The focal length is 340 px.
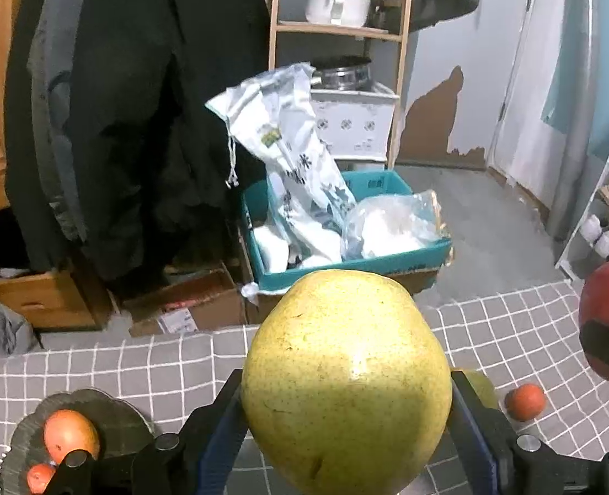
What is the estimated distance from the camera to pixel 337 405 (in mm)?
77

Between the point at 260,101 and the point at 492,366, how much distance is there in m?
0.499

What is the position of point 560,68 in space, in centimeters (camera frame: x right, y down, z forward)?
(120.5, -94.7, 114.5)

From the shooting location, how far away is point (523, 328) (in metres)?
0.405

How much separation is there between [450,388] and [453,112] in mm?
1797

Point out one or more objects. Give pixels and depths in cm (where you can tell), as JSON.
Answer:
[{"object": "large yellow-green pear", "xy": [345, 383], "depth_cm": 7.9}, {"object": "glass plate", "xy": [25, 437]}, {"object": "wooden shelf", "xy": [342, 28], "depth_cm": 61.8}, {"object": "teal box", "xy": [348, 256], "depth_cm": 57.6}, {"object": "small orange", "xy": [525, 401], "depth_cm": 29.5}]

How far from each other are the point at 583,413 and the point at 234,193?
2.200ft

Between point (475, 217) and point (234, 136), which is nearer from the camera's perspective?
point (234, 136)

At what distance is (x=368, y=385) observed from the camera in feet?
0.256

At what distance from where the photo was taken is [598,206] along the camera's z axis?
87.5cm

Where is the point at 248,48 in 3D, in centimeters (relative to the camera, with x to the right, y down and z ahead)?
(-12.4, -40.6, 60.1)

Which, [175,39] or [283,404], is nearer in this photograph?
[283,404]

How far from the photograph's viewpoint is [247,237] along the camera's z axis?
58.8cm

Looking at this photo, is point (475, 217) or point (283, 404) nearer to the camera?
point (283, 404)

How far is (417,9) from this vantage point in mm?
644

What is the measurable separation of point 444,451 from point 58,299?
900 millimetres

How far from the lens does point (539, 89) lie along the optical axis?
1.299 meters

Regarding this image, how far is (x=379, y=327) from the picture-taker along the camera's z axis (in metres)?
0.086
